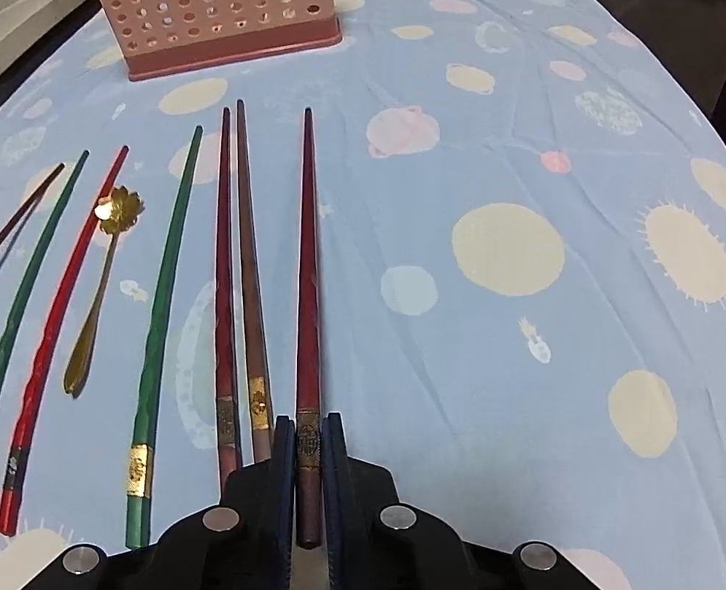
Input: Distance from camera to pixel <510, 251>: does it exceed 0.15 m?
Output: Yes
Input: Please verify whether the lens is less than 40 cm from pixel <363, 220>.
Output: Yes
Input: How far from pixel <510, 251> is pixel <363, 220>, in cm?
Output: It comes to 6.7 cm.
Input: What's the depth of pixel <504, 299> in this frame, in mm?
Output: Pixel <504, 299> sits about 178 mm away.
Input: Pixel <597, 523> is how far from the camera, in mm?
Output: Somewhere near 125 mm.
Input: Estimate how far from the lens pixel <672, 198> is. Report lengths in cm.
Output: I'd estimate 21.1 cm.
